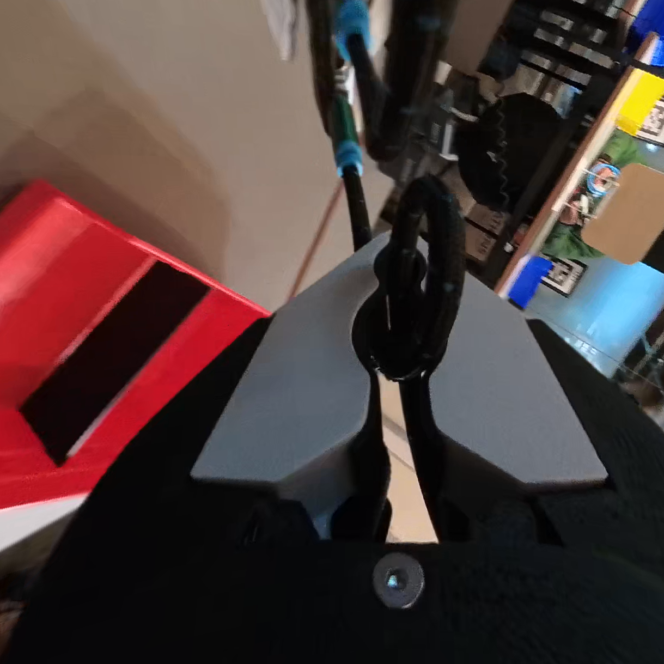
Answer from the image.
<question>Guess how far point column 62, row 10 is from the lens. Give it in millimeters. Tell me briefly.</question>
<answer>Along the camera's viewing axis, point column 62, row 10 is 281 millimeters out.</answer>
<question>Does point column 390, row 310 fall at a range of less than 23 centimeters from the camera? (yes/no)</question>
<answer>yes</answer>
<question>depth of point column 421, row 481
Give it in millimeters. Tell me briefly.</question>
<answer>From the viewpoint of this photo, point column 421, row 481 is 86 millimeters away.</answer>
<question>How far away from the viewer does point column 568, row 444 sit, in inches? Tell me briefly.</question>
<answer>From where the picture was taken, point column 568, row 444 is about 2.6 inches away.</answer>
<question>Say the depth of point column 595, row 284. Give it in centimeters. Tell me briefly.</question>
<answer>Relative to the camera, point column 595, row 284 sits at a depth of 343.3 centimeters.</answer>
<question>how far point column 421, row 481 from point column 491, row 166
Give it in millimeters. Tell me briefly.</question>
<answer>The 3D distance between point column 421, row 481 and point column 491, row 166 comes to 2076 millimeters.</answer>
